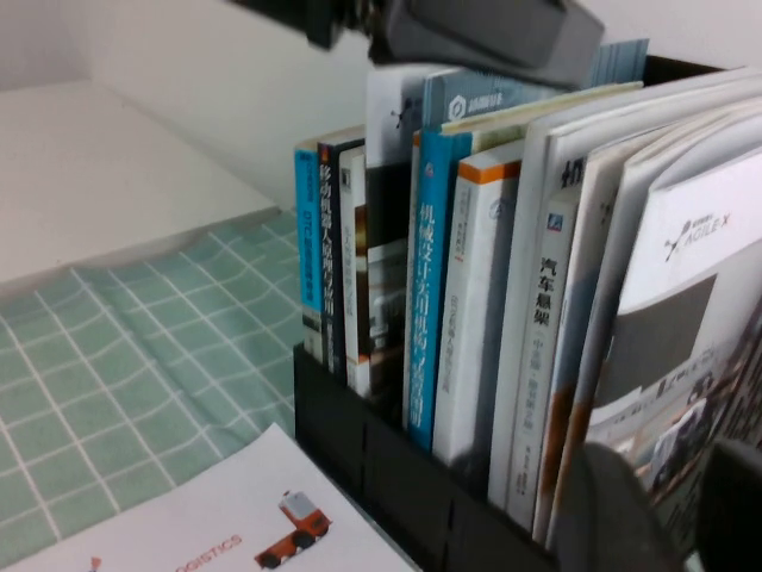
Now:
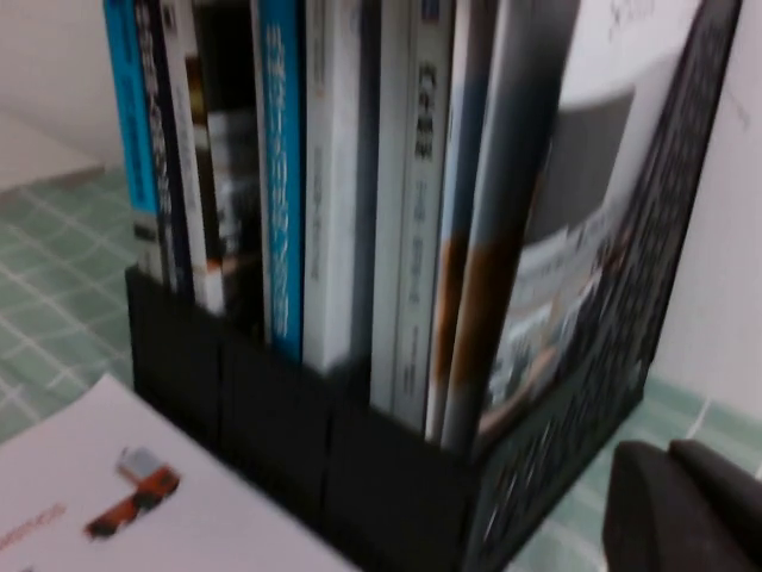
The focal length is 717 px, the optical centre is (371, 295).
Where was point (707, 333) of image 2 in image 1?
out of view
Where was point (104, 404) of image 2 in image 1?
[272, 449]
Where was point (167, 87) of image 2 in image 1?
[338, 225]
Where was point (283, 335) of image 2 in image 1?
[417, 425]
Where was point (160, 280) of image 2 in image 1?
[320, 360]
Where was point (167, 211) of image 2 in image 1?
[329, 313]
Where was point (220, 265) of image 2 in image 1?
[369, 358]
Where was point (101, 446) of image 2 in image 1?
[269, 487]
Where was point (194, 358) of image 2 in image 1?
[345, 428]
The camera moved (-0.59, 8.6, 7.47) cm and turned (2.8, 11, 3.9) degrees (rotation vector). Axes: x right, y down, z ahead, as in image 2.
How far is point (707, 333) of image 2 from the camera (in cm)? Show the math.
In image 1: out of view, so can't triangulate
Depth by eye: about 49.0 cm
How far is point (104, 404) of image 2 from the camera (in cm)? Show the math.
In image 1: (272, 449)
Lens distortion: small
Without the rotation = (272, 449) rotated by (-2.8, -11, -3.9) degrees = (137, 506)
Shift in y = 506 - 404 = 102 px
Pixels from centre = 506 - 295 = 211 px
Depth = (focal length * move down - pixels from centre * move ahead) / shift = (717 * 8.6 - 211 * 7.47) / 102 = (6166.2 - 1576.17) / 102 = 4590.03 / 102 = 45.0 cm
